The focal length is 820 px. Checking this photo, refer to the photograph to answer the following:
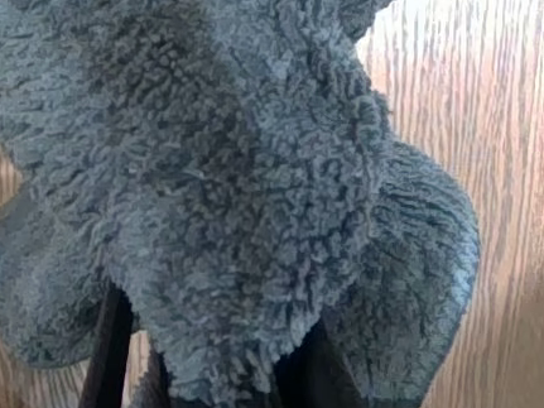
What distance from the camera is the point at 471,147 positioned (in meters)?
0.466

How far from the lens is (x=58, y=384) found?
49.4cm

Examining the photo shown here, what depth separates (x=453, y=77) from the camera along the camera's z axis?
452mm

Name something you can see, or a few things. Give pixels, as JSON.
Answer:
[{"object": "cloth", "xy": [179, 80]}]

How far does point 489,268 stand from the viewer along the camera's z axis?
49.3 centimetres

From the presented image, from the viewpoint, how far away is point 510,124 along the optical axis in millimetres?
464

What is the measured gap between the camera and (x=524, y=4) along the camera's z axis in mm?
444
